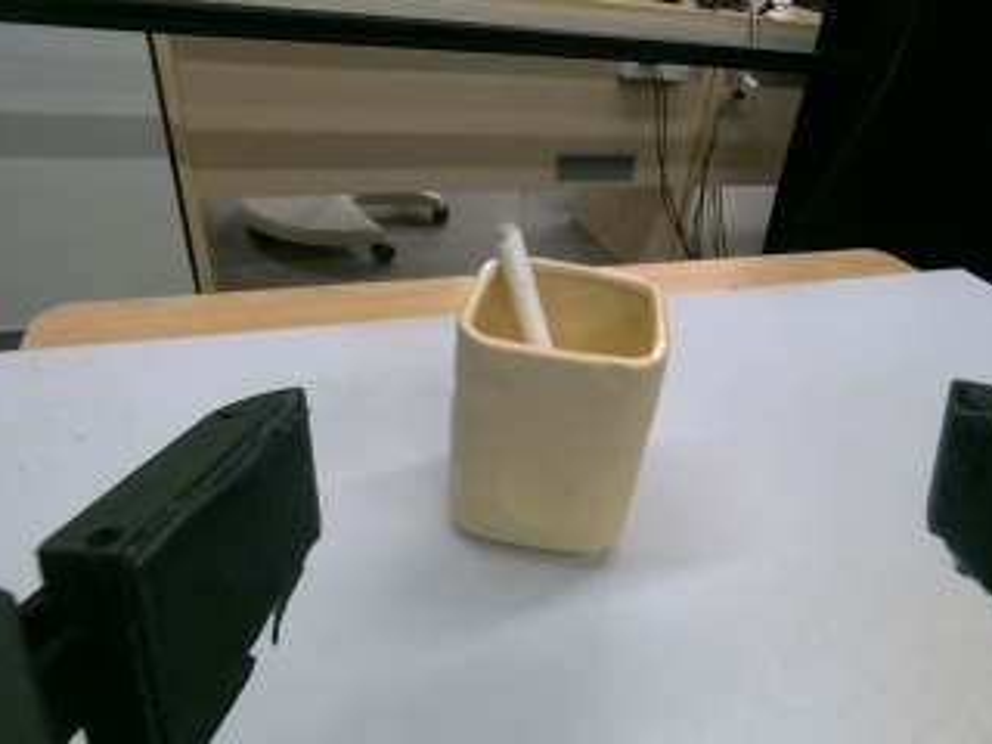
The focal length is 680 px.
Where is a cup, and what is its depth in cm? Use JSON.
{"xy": [559, 407], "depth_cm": 25.5}
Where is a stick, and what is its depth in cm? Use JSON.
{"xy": [522, 286], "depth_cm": 29.2}
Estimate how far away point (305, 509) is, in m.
0.09
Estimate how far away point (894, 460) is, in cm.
40.3
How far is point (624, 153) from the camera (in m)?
1.64
